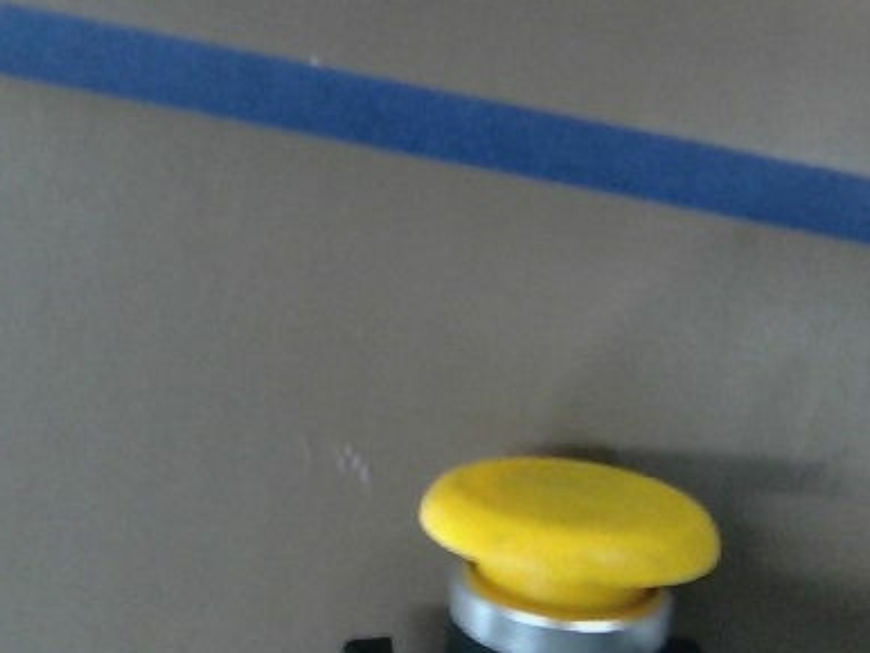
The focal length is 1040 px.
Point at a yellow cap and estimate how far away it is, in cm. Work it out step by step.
Pixel: (566, 539)
Endpoints: (423, 523), (716, 555)
Size in the image = √((716 - 423)² + (555 - 523)²) = 295 px
Physical size ≈ 4.0 cm
Depth = focal length · physical size / size in the image = 1040 · 4.0 / 295 = 14.1 cm
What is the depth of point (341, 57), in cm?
15.5
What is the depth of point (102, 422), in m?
0.158
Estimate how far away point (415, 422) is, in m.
0.160
